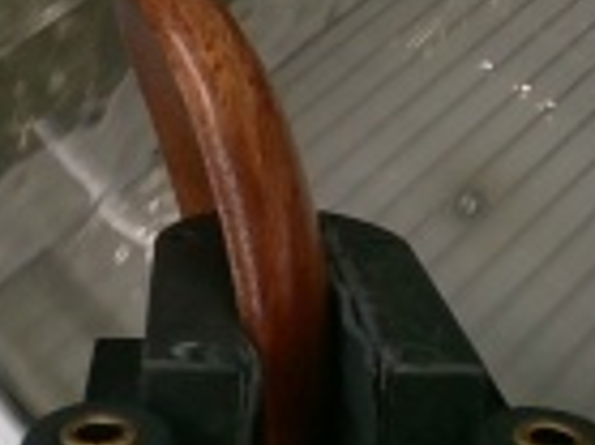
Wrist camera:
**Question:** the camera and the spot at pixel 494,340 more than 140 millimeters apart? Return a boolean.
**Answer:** True

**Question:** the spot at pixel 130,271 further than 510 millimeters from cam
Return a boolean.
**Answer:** False

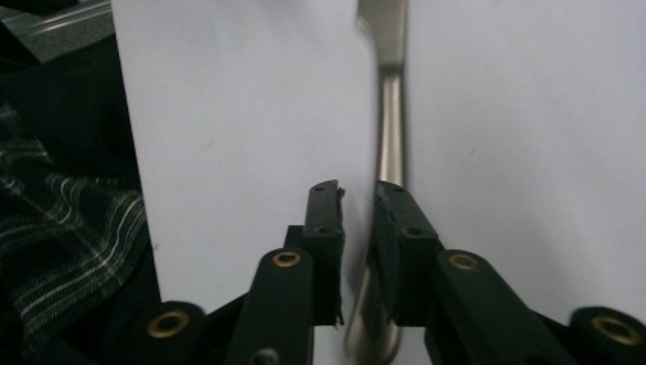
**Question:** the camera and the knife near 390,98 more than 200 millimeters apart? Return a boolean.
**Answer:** False

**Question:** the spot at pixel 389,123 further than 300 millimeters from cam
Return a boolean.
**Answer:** False

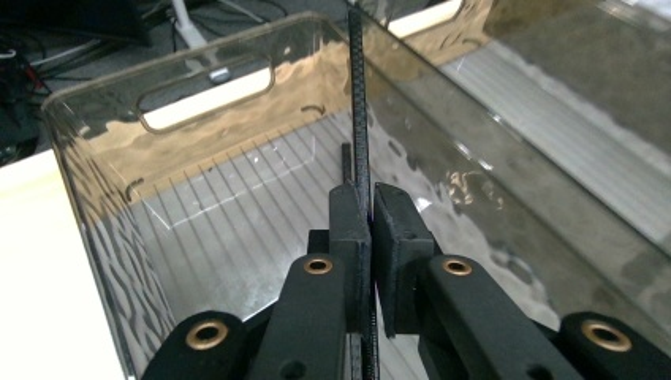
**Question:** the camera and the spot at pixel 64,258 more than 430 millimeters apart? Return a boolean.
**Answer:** False

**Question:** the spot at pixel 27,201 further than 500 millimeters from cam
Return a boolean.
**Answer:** False

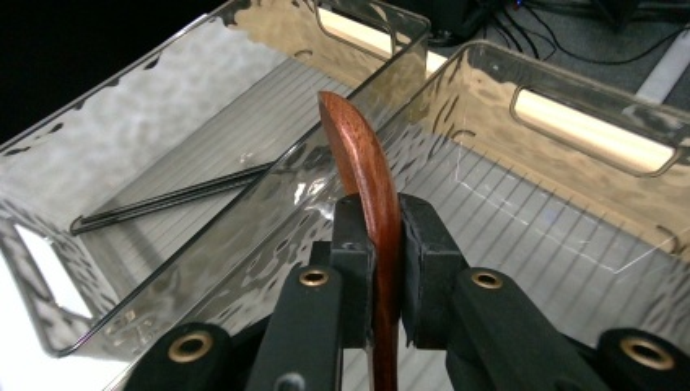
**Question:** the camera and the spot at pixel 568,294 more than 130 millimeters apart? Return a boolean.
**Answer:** True

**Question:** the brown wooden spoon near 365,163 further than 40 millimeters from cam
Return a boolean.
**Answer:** True

